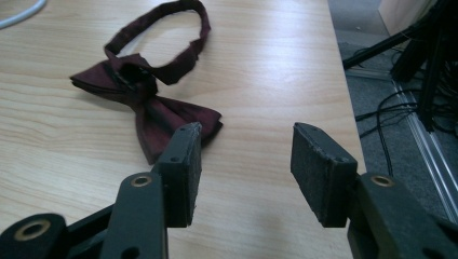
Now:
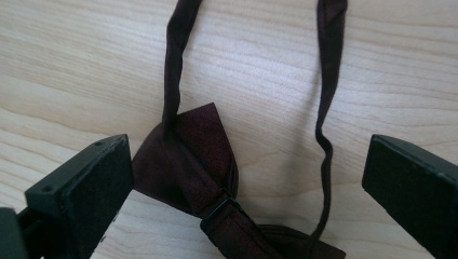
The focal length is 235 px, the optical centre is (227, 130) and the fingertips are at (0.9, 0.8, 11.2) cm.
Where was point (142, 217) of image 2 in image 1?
[72, 117]
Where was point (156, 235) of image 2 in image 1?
[79, 127]
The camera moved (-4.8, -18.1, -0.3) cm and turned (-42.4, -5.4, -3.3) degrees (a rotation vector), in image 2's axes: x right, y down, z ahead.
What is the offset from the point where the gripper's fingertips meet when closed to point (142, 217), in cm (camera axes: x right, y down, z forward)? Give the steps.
In image 1: (72, 117)
Lens distortion: small
With the camera's turn undone = (72, 117) rotated by (42.4, 5.4, 3.3) degrees = (53, -114)
Shift in y = -114 - 217 = -331 px
Pixels from centre = -114 - 130 = -244 px
Depth = (focal length * move down - pixels from centre * move ahead) / shift = (235 * (-18.1) - (-244) * (-0.3)) / (-331) = (-4253.5 - 73.2) / (-331) = -4326.7 / (-331) = 13.1 cm
Right of the camera = (x - centre x) * depth / focal length = (142 - 227) * 13.1 / 235 = -4.7 cm
Down from the camera = (y - centre y) * depth / focal length = (217 - 130) * 13.1 / 235 = 4.8 cm
From the fingertips = (right, down, depth) - fingertips = (-4.7, 4.8, 13.1) - (0.9, 0.8, 11.2) = (-5.6, 4.0, 1.9) cm
Is that point where the fingertips would close? no
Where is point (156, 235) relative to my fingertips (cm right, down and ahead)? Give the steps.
In image 1: (79, 127)
Lens distortion: small
With the camera's turn undone = (79, 127) rotated by (42.4, 5.4, 3.3) degrees = (68, -95)
Shift in y = -95 - 235 = -330 px
Pixels from centre = -95 - 130 = -225 px
Depth = (focal length * move down - pixels from centre * move ahead) / shift = (235 * (-18.1) - (-225) * (-0.3)) / (-330) = (-4253.5 - 67.5) / (-330) = -4321 / (-330) = 13.1 cm
Right of the camera = (x - centre x) * depth / focal length = (156 - 227) * 13.1 / 235 = -4.0 cm
Down from the camera = (y - centre y) * depth / focal length = (235 - 130) * 13.1 / 235 = 5.9 cm
From the fingertips = (right, down, depth) - fingertips = (-4.0, 5.9, 13.1) - (0.9, 0.8, 11.2) = (-4.9, 5.1, 1.9) cm
Is that point where the fingertips would close? no
